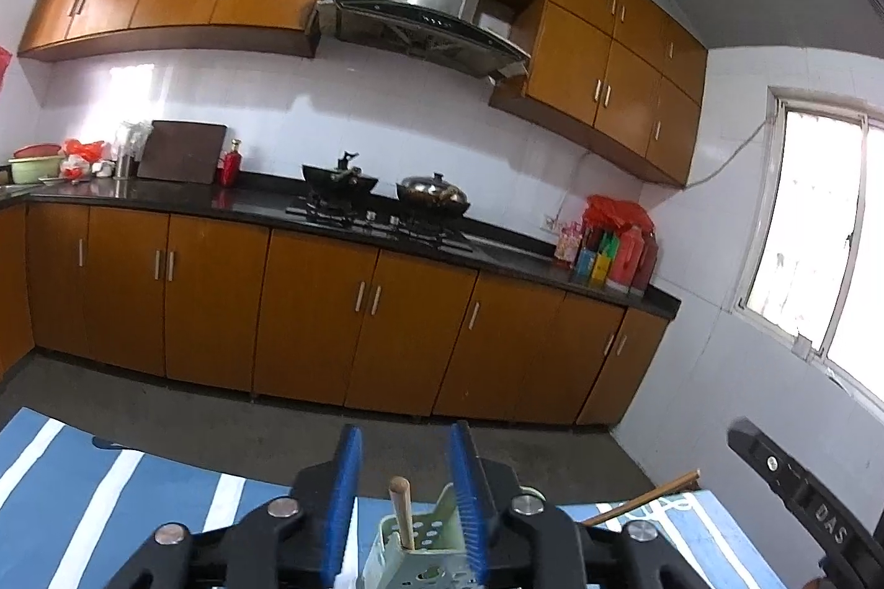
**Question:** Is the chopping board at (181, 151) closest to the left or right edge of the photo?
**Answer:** left

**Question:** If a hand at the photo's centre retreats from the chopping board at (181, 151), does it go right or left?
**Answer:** right

